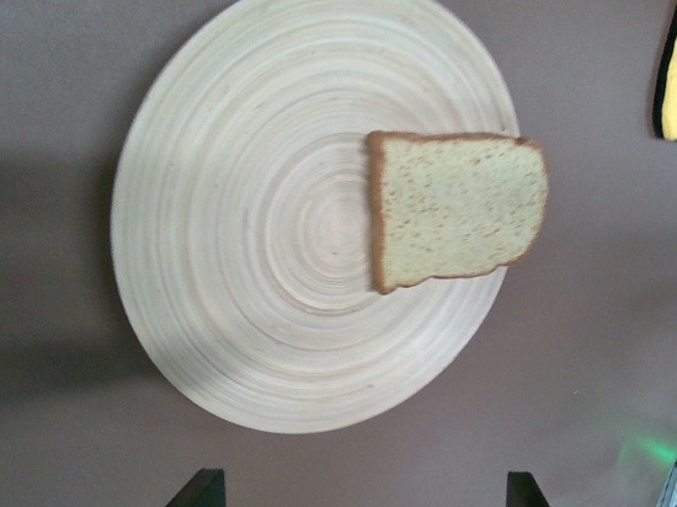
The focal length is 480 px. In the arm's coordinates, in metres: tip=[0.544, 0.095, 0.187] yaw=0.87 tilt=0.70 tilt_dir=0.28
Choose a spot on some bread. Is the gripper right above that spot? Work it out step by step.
Bread: pixel (458, 199)
Going straight down, the gripper lands at: (215, 301)
Offset right in the picture ≈ 0.179 m
Offset up in the picture ≈ 0.039 m
Picture right, in the arm's axes = (cos(yaw), sin(yaw)) = (cos(0.87), sin(0.87)) = (0.645, 0.764)
Picture up, in the arm's axes = (-sin(yaw), cos(yaw)) = (-0.764, 0.645)
Move = offset right · picture right + offset up · picture up = 0.179 · (0.645, 0.764) + 0.039 · (-0.764, 0.645) = (0.086, 0.162) m
Target = tip + move = (0.544, 0.095) + (0.086, 0.162) = (0.630, 0.257) m
Distance to move = √(0.086² + 0.162²) = 0.183 m
Lined up (within 0.02 m)? 0.183 ≥ 0.02, so no
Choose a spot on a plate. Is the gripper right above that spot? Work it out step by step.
Plate: pixel (241, 245)
Going straight down, the gripper lands at: (215, 301)
Offset right in the picture ≈ 0.024 m
Offset up in the picture ≈ 0.029 m
Picture right, in the arm's axes = (cos(yaw), sin(yaw)) = (cos(0.87), sin(0.87)) = (0.645, 0.764)
Picture up, in the arm's axes = (-sin(yaw), cos(yaw)) = (-0.764, 0.645)
Move = offset right · picture right + offset up · picture up = 0.024 · (0.645, 0.764) + 0.029 · (-0.764, 0.645) = (-0.007, 0.037) m
Target = tip + move = (0.544, 0.095) + (-0.007, 0.037) = (0.537, 0.132) m
Distance to move = √((-0.007)² + 0.037²) = 0.038 m
Lined up (within 0.02 m)? 0.038 ≥ 0.02, so no
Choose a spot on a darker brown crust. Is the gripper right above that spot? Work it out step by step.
Darker brown crust: pixel (376, 138)
Going straight down, the gripper lands at: (215, 301)
Offset right in the picture ≈ 0.122 m
Offset up in the picture ≈ 0.085 m
Picture right, in the arm's axes = (cos(yaw), sin(yaw)) = (cos(0.87), sin(0.87)) = (0.645, 0.764)
Picture up, in the arm's axes = (-sin(yaw), cos(yaw)) = (-0.764, 0.645)
Move = offset right · picture right + offset up · picture up = 0.122 · (0.645, 0.764) + 0.085 · (-0.764, 0.645) = (0.014, 0.148) m
Target = tip + move = (0.544, 0.095) + (0.014, 0.148) = (0.558, 0.243) m
Distance to move = √(0.014² + 0.148²) = 0.149 m
Lined up (within 0.02 m)? 0.149 ≥ 0.02, so no
